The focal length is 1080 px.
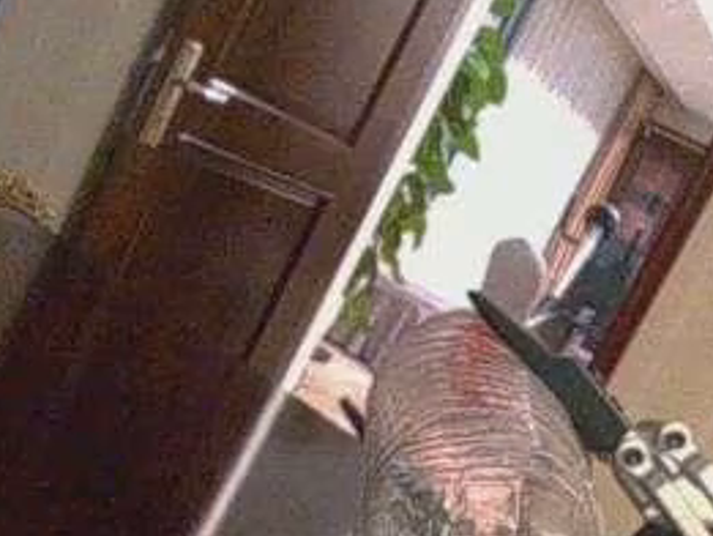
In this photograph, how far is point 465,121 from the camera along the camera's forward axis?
12.453ft

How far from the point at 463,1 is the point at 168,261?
105.2 cm

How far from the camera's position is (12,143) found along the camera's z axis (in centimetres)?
252.9

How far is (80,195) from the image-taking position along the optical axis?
2.434 m

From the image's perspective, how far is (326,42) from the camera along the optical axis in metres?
2.599

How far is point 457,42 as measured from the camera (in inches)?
116.70

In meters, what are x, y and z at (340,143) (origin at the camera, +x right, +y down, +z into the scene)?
(-0.038, -0.314, 2.779)

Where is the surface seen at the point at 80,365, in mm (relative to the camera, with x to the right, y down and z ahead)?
(-179, 64, 714)

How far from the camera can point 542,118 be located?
3.596 m

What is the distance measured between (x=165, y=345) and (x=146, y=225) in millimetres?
1647

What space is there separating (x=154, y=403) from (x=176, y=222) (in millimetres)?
1836

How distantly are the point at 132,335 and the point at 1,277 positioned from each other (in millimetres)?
104

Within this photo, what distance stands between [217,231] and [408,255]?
140.2 centimetres

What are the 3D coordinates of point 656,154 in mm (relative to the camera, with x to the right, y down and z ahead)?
(796, -299, 2824)

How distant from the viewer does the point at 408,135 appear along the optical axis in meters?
2.962

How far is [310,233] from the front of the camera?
9.338 ft

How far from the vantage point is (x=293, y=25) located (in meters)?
2.507

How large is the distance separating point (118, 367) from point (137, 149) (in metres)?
1.676
